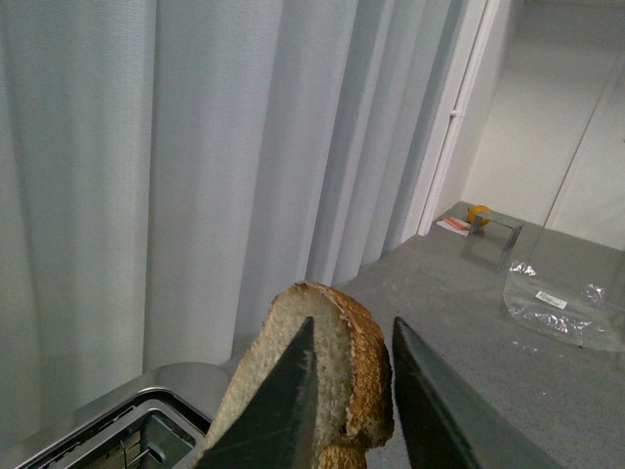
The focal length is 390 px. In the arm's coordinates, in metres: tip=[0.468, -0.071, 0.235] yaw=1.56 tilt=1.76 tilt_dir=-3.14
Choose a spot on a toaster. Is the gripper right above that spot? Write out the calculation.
Toaster: at (138, 430)
Where the gripper would land: (343, 326)
Offset right in the image ≈ -0.099 m
Offset up in the image ≈ 0.093 m (as if seen from straight overhead; perspective puts the point's pixel below the landing spot)
Image right, in the arm's axes = (cos(yaw), sin(yaw)) = (cos(1.56), sin(1.56)) = (0.011, 1.000)
Image up, in the arm's axes = (-sin(yaw), cos(yaw)) = (-1.000, 0.011)
Move = offset right × image right + offset up × image up = -0.099 × (0.011, 1.000) + 0.093 × (-1.000, 0.011) = (-0.094, -0.098) m
Goal = tip + move = (0.468, -0.071) + (-0.094, -0.098) = (0.374, -0.169) m
Distance to move = √((-0.094)² + (-0.098)²) = 0.136 m
Lined up (within 0.02 m)? 0.136 ≥ 0.02, so no
